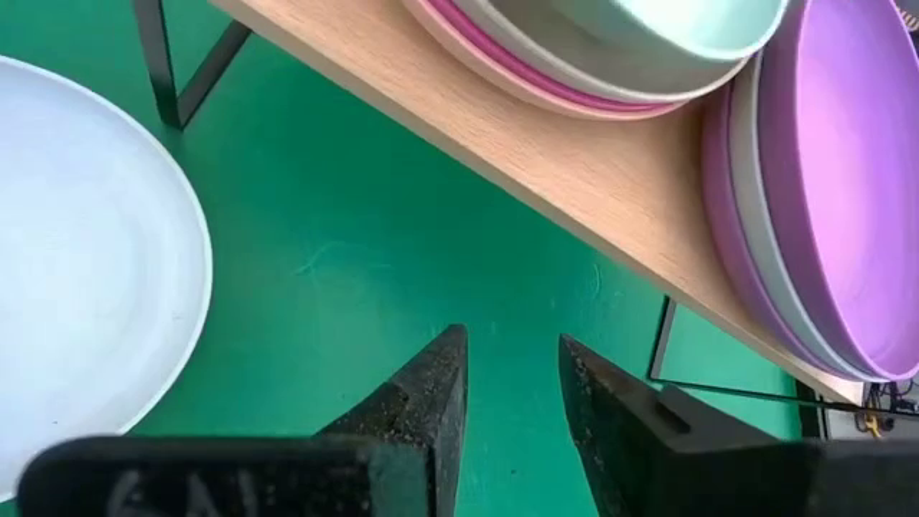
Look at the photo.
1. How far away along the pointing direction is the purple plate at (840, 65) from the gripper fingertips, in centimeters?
18.6cm
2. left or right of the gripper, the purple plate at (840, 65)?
Right
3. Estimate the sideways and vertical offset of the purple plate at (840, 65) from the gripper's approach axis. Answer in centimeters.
Right 20.3cm and up 6.8cm
